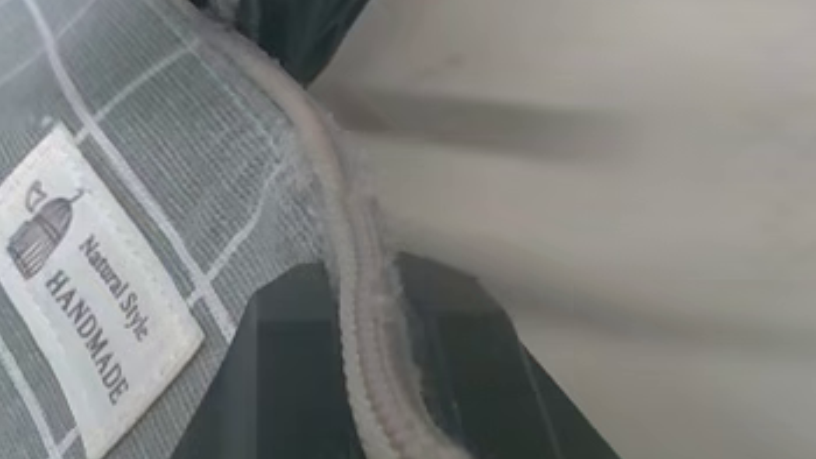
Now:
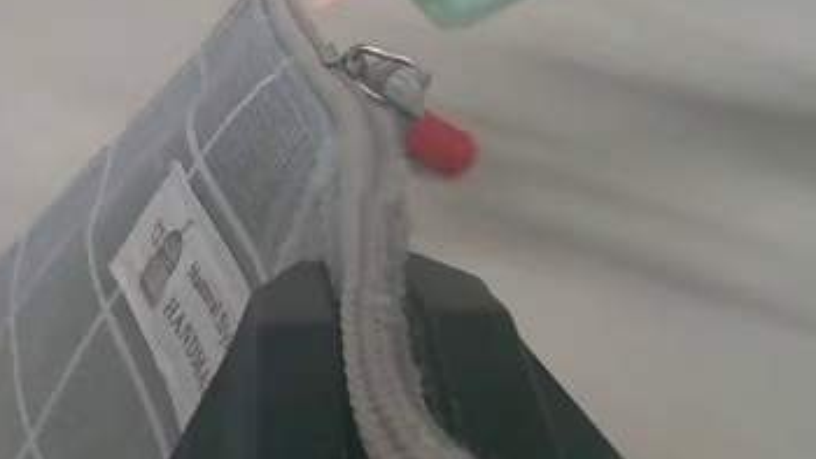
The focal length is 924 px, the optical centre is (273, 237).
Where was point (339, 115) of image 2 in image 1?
moved
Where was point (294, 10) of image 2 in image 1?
moved
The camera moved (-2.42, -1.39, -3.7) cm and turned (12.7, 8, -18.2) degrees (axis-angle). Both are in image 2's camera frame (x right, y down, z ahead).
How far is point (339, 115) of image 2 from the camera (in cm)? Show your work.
Same point in image 1: it moved, so can't triangulate
Depth ≈ 11.7 cm
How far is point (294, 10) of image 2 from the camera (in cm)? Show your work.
Same point in image 1: it moved, so can't triangulate
Depth ≈ 15.5 cm
